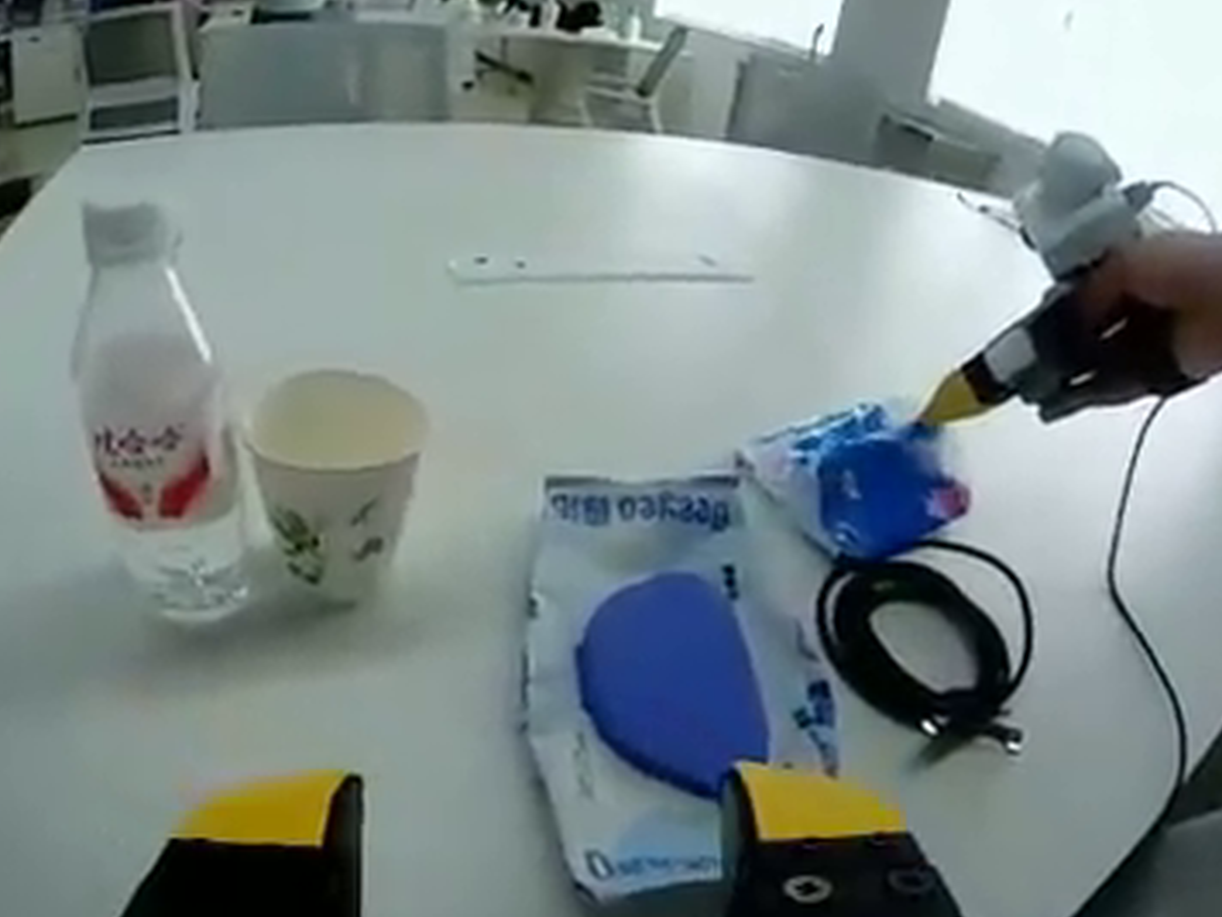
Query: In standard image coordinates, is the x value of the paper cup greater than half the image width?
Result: No
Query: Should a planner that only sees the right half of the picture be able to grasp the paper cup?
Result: No
